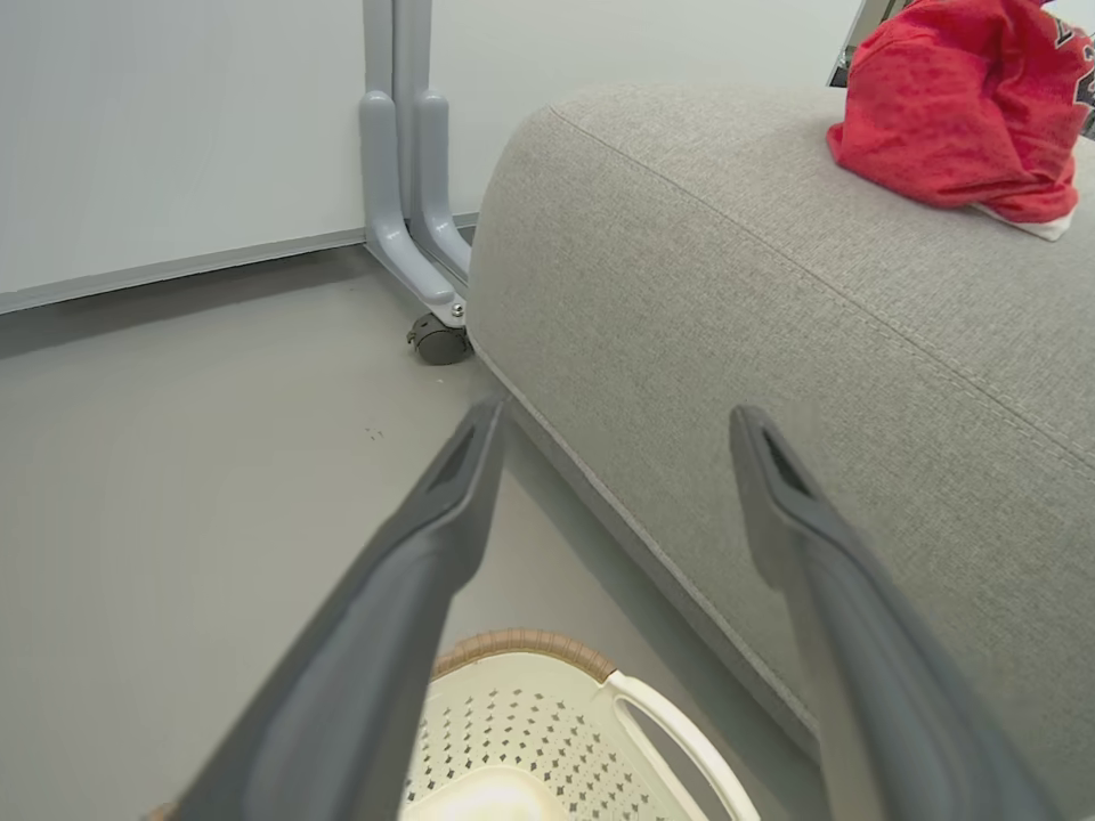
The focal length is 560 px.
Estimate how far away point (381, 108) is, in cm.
58.7
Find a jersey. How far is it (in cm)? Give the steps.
Pixel: (955, 114)
Opposite edges: (849, 61), (1081, 130)
Size in pixels = √((1081 - 849)² + (130 - 61)²) = 242 px
Physical size ≈ 12.8 cm
Depth = focal length × physical size / size in pixels = 560 × 12.8 / 242 = 29.6 cm
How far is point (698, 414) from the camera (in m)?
0.315
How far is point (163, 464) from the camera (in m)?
0.464
